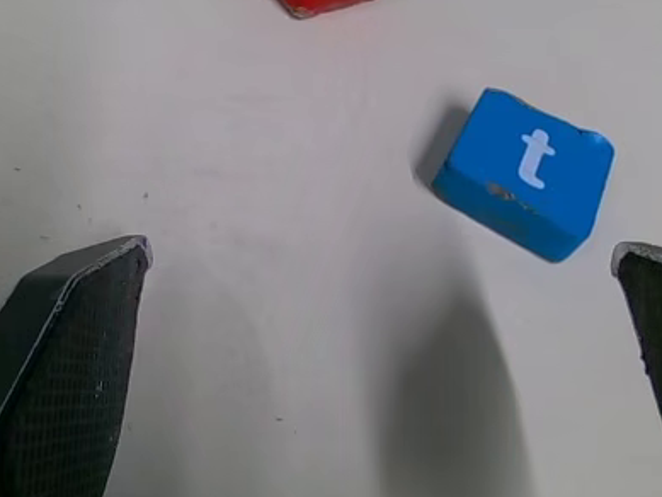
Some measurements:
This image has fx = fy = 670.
Input: If I'm looking through this camera, how far away is the blue block @ (525,174) (centimeters)? Just the number.
Output: 14.1
Input: Estimate the camera's range to the surface at (479,331). (in centimeters) Just the number.
Output: 13.4
Input: whether the surface at (472,194) is farther from the viewer than the surface at (171,388)
Output: Yes
Input: Estimate the camera's range to the surface at (359,358). (in centimeters) Just the number.
Output: 12.2
